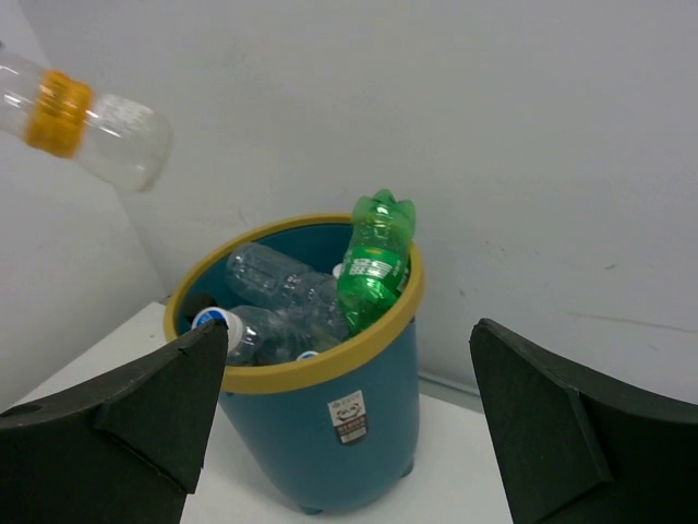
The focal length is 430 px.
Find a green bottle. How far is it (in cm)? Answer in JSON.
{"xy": [376, 259], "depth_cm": 36.4}
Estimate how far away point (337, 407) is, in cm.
36.1
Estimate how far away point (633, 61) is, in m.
0.34
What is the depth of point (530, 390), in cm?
10.1
